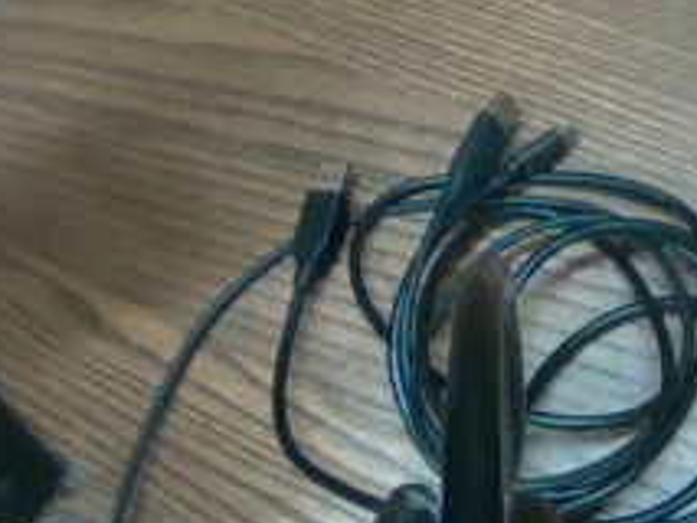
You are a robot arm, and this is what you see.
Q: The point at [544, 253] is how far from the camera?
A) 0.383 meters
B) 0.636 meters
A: A
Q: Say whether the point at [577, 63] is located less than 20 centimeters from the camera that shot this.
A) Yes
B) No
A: B
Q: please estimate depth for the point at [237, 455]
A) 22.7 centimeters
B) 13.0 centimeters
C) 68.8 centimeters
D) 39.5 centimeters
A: D
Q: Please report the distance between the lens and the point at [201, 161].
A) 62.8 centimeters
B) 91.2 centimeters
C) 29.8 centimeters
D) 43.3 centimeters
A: D
